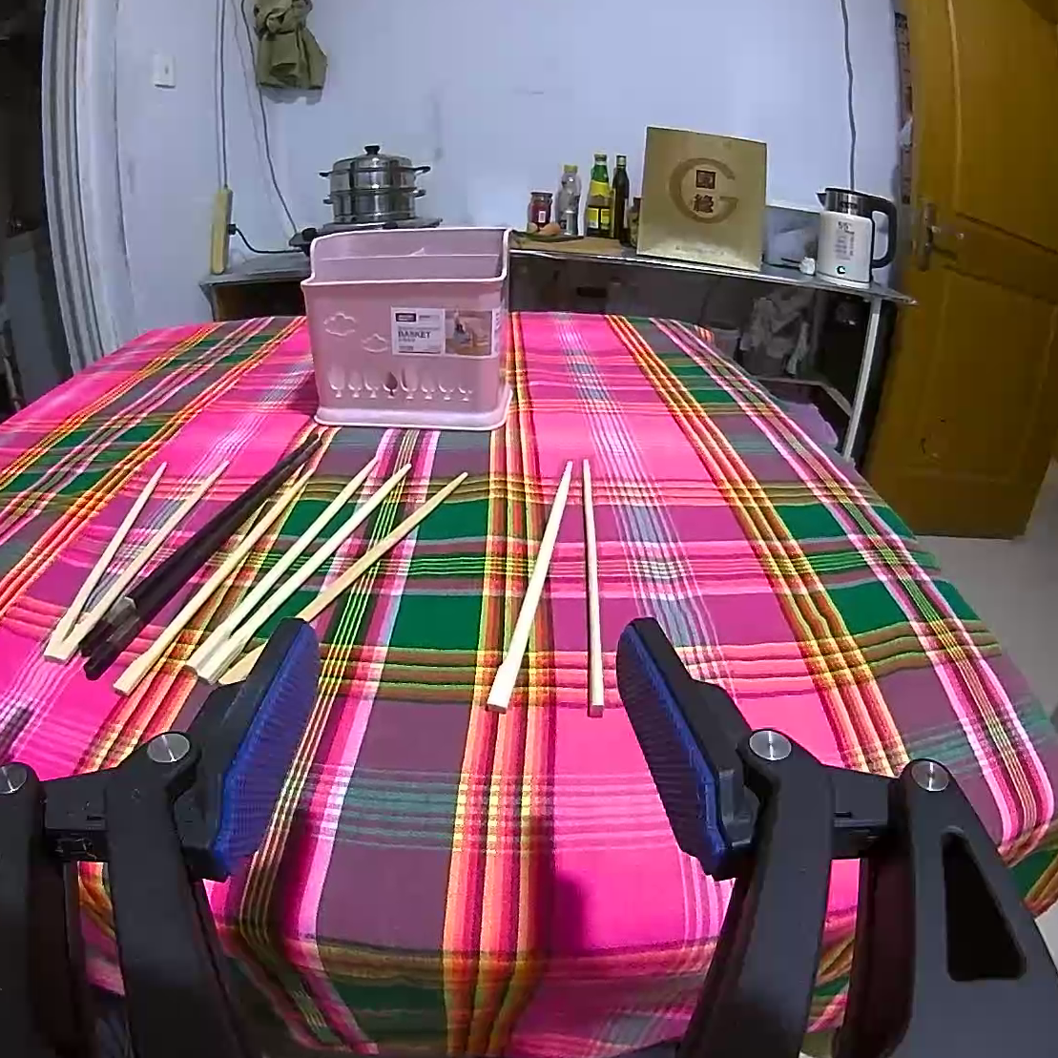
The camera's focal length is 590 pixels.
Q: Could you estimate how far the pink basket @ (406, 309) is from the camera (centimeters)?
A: ~39.0 centimeters
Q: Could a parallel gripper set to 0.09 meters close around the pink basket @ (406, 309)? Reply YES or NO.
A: NO
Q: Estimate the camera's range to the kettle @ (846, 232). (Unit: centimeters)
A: ~106.2 centimeters
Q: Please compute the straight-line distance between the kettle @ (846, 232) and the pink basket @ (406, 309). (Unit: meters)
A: ~1.238 meters
